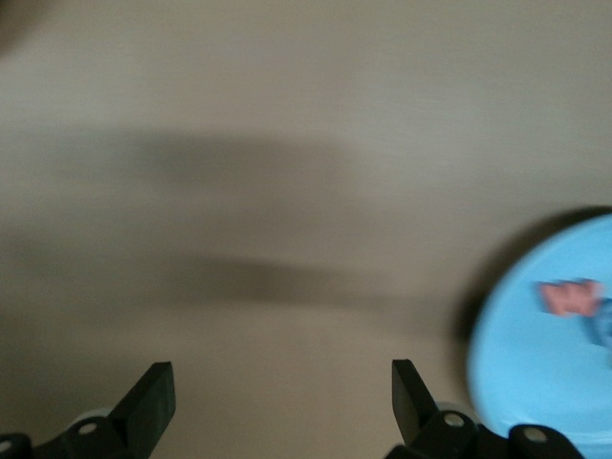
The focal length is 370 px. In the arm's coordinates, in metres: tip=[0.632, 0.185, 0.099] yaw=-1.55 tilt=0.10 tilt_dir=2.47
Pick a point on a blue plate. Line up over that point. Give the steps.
Blue plate: at (535, 382)
Spot straight below the gripper: (301, 287)
Offset right in the picture ~ 0.172 m
Offset up in the picture ~ -0.073 m
Picture right, in the arm's axes = (cos(yaw), sin(yaw)) = (cos(-1.55), sin(-1.55)) = (0.021, -1.000)
Picture up, in the arm's axes = (-sin(yaw), cos(yaw)) = (1.000, 0.021)
Move = offset right * picture right + offset up * picture up = 0.172 * (0.021, -1.000) + (-0.073) * (1.000, 0.021) = (-0.069, -0.174) m
New position = tip + move = (0.632, 0.185) + (-0.069, -0.174) = (0.563, 0.011) m
Length of the move = sqrt((-0.069)**2 + (-0.174)**2) = 0.187 m
Already lined up (within 0.02 m)? 0.187 >= 0.02, so no
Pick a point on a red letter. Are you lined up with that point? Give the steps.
Red letter: at (569, 298)
Spot straight below the gripper: (301, 287)
Offset right in the picture ~ 0.183 m
Offset up in the picture ~ -0.005 m
Picture right, in the arm's axes = (cos(yaw), sin(yaw)) = (cos(-1.55), sin(-1.55)) = (0.021, -1.000)
Picture up, in the arm's axes = (-sin(yaw), cos(yaw)) = (1.000, 0.021)
Move = offset right * picture right + offset up * picture up = 0.183 * (0.021, -1.000) + (-0.005) * (1.000, 0.021) = (-0.001, -0.183) m
New position = tip + move = (0.632, 0.185) + (-0.001, -0.183) = (0.631, 0.002) m
Length of the move = sqrt((-0.001)**2 + (-0.183)**2) = 0.183 m
Lined up (within 0.02 m)? 0.183 >= 0.02, so no
